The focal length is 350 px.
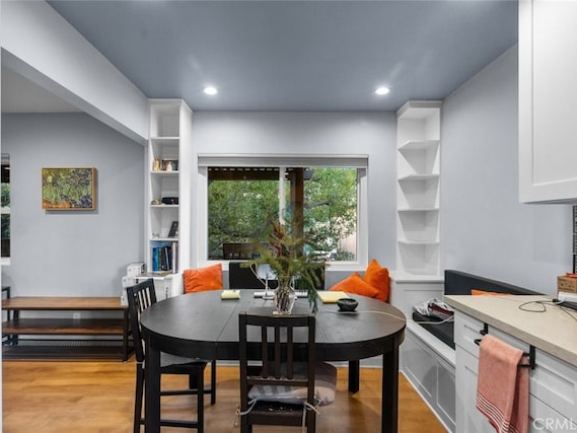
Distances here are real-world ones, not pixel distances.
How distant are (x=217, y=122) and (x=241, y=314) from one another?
9.40ft

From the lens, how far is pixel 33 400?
2.62 m

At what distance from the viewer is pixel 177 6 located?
1976mm

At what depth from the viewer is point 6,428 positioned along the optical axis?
226 centimetres

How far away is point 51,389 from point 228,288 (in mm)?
1734

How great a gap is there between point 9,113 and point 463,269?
506 cm

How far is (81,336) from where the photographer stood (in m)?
3.82

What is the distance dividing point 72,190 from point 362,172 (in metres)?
3.32

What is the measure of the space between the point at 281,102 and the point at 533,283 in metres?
2.64

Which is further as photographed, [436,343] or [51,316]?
[51,316]

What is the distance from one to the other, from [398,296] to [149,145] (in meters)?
2.89

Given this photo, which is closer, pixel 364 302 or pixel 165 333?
pixel 165 333

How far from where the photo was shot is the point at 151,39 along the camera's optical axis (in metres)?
2.32

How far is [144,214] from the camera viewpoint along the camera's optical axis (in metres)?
3.93

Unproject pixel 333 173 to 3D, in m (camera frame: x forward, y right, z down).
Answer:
(4.08, 0.52, -0.49)

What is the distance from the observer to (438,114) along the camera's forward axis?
144 inches

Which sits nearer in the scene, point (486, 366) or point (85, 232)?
point (486, 366)

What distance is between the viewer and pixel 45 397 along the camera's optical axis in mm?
2661

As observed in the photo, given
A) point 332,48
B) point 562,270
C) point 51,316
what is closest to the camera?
point 562,270

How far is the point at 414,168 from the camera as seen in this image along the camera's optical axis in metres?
3.95

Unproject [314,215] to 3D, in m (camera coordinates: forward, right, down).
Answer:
(4.09, 0.30, -0.01)

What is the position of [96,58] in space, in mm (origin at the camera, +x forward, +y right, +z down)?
(2522, -1409, -1162)

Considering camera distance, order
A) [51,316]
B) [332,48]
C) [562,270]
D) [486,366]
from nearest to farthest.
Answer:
1. [486,366]
2. [562,270]
3. [332,48]
4. [51,316]
